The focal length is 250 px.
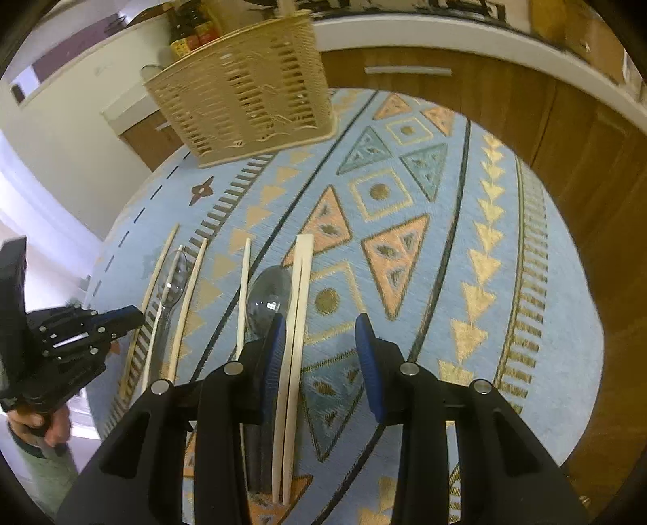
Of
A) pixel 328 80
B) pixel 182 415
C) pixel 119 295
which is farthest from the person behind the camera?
pixel 328 80

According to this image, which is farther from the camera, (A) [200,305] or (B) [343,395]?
(A) [200,305]

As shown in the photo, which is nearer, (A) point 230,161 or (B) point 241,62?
(B) point 241,62

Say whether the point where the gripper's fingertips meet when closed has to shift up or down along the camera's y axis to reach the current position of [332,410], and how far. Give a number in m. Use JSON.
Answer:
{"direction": "down", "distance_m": 0.055}

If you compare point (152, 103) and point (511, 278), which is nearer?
point (511, 278)

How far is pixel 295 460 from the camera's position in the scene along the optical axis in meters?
0.121

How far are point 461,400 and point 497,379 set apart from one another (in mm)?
85

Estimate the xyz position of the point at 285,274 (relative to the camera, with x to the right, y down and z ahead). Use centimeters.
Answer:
(-2.7, 0.9, 18.3)

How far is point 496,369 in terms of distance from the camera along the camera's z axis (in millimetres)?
119

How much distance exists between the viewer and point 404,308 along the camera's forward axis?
15.3cm

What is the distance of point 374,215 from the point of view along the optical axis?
0.628ft

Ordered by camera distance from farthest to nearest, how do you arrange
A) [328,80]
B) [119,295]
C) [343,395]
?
[328,80] → [119,295] → [343,395]

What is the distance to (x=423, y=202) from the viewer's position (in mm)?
187

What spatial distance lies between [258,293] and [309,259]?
46 mm

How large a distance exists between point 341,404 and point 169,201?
11.86 inches

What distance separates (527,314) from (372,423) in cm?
12.8

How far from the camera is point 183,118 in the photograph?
0.213 m

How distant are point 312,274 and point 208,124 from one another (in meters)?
0.207

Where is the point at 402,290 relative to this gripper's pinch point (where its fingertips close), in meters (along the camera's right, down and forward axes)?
(0.052, -0.017, 0.030)

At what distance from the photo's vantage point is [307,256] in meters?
0.185

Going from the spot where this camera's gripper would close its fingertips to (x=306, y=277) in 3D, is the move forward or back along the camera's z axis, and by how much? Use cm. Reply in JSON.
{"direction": "forward", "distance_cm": 4.8}

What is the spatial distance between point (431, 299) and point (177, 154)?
41.3 centimetres

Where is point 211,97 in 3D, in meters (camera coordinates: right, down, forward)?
(-0.112, -0.167, 0.192)

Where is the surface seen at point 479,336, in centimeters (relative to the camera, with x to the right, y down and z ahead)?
(10.2, 4.8, 13.2)

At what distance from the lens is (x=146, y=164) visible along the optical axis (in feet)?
1.825

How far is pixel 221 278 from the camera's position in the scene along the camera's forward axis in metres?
0.196

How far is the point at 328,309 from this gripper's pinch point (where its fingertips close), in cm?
3.6
